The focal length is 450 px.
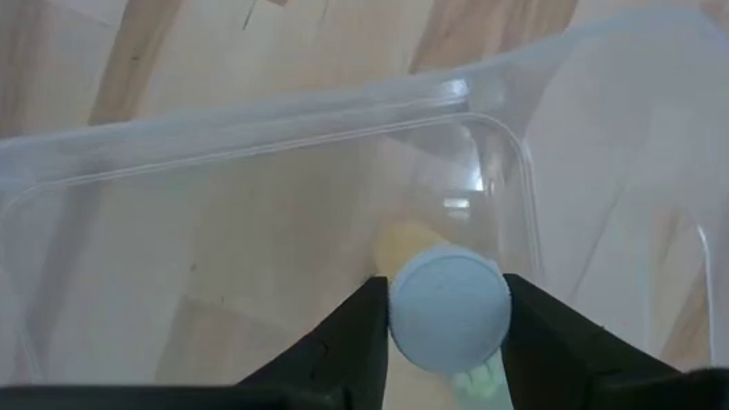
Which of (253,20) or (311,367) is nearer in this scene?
(311,367)

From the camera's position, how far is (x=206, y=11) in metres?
0.141

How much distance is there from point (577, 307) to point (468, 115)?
8.4cm

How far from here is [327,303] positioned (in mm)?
157

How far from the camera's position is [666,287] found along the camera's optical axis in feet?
0.543

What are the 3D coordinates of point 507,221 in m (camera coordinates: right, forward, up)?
(0.051, 0.157, -0.006)

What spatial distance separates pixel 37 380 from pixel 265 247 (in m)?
0.088

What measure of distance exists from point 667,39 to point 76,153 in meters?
0.201

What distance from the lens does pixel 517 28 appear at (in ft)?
0.484

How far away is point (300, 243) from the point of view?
153 millimetres

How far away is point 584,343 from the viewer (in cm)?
6.7

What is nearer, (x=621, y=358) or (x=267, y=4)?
(x=621, y=358)

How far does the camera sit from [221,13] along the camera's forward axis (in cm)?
14.1

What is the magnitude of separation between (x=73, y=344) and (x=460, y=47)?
162 mm

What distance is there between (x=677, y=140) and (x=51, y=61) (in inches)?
8.26

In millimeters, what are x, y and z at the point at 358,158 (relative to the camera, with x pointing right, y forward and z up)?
(-2, 150, 16)

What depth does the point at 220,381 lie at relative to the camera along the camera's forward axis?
15.8 centimetres

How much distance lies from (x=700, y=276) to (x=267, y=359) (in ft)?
0.550

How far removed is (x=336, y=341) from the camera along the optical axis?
0.234ft

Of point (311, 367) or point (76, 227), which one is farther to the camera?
point (76, 227)

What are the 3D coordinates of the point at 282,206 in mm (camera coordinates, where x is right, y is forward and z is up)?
(-27, 151, -1)
